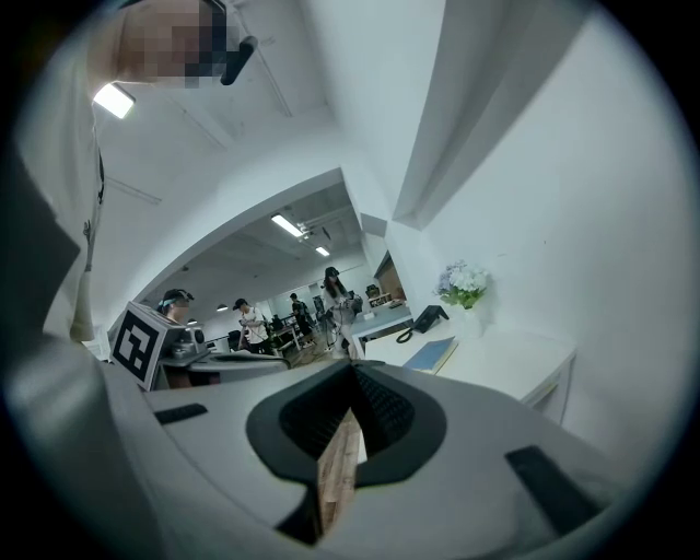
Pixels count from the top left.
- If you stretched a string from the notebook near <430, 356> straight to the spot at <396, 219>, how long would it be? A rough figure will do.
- 86 cm
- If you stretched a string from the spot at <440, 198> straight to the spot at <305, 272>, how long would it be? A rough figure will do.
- 440 cm
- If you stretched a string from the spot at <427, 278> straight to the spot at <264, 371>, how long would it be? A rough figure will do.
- 105 cm
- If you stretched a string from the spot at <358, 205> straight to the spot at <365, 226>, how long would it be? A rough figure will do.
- 25 cm
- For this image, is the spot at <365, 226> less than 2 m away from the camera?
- Yes
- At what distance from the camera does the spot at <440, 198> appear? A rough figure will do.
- 67 cm
